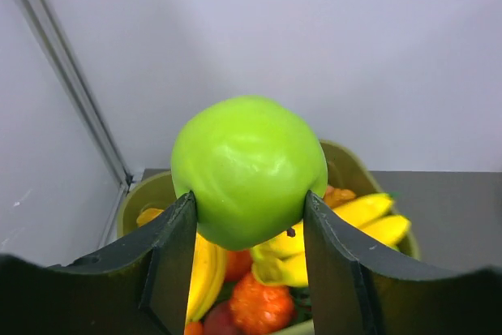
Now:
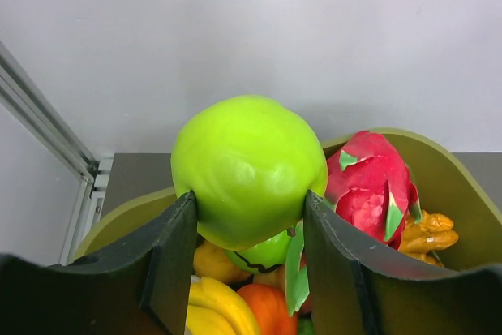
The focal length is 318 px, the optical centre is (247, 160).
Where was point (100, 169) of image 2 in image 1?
[133, 180]
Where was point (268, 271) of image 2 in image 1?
hidden
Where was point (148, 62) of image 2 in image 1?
[172, 102]
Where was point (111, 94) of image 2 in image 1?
[148, 123]
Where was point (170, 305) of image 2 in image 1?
on the gripper
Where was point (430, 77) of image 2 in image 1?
[346, 111]
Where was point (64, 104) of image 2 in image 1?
[118, 130]
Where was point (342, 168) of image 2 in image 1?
hidden
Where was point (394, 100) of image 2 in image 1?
[329, 128]
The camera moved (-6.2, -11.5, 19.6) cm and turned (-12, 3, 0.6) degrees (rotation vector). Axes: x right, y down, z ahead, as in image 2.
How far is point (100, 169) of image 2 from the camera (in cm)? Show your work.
Same point in image 1: (133, 180)
Lens distortion: small
With the camera's turn undone = (133, 180) rotated by (12, -3, -0.6) degrees = (113, 114)
Parallax in y = 114 - 169 = -55 px
Pixels from centre = 114 - 160 = -46 px
Depth = (focal length * move down - pixels from centre * move ahead) / parallax = (318 * (-11.5) - (-46) * 19.6) / (-55) = (-3657 - (-901.6)) / (-55) = -2755.4 / (-55) = 50.1 cm
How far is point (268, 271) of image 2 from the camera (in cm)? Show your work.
Same point in image 1: hidden, so can't triangulate
Depth ≈ 29.8 cm
